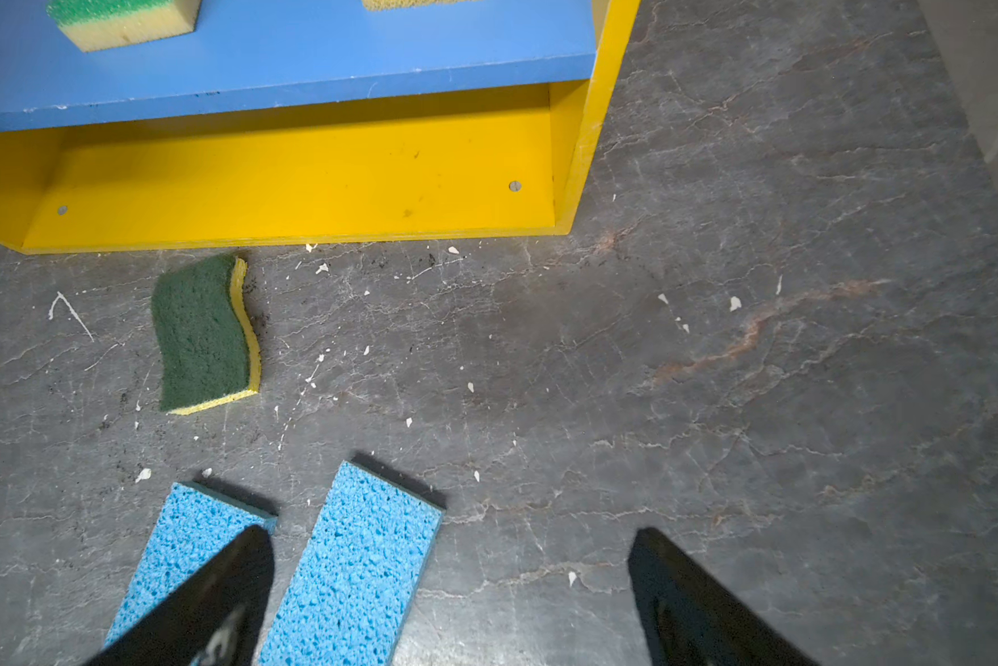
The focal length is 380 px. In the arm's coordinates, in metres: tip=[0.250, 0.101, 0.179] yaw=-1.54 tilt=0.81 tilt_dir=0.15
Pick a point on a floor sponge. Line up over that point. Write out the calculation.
Floor sponge: pixel (209, 349)
Spot straight below the gripper: (491, 499)
Gap right in the picture ≈ -0.207 m
Gap up in the picture ≈ 0.094 m
Picture right, in the arm's axes = (cos(yaw), sin(yaw)) = (cos(-1.54), sin(-1.54)) = (0.031, -1.000)
Picture up, in the arm's axes = (-sin(yaw), cos(yaw)) = (1.000, 0.031)
Move = gap right · picture right + gap up · picture up = -0.207 · (0.031, -1.000) + 0.094 · (1.000, 0.031) = (0.088, 0.210) m
New position = tip + move = (0.250, 0.101) + (0.088, 0.210) = (0.338, 0.311) m
Length of the move = √(0.088² + 0.210²) = 0.228 m
Already lined up (within 0.02 m)? 0.228 ≥ 0.02, so no
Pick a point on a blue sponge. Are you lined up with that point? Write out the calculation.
Blue sponge: pixel (338, 619)
Spot straight below the gripper: (491, 499)
Gap right in the picture ≈ -0.093 m
Gap up in the picture ≈ -0.064 m
Picture right, in the arm's axes = (cos(yaw), sin(yaw)) = (cos(-1.54), sin(-1.54)) = (0.031, -1.000)
Picture up, in the arm's axes = (-sin(yaw), cos(yaw)) = (1.000, 0.031)
Move = gap right · picture right + gap up · picture up = -0.093 · (0.031, -1.000) + (-0.064) · (1.000, 0.031) = (-0.067, 0.091) m
New position = tip + move = (0.250, 0.101) + (-0.067, 0.091) = (0.183, 0.192) m
Length of the move = √((-0.067)² + 0.091²) = 0.113 m
Lined up (within 0.02 m)? 0.113 ≥ 0.02, so no
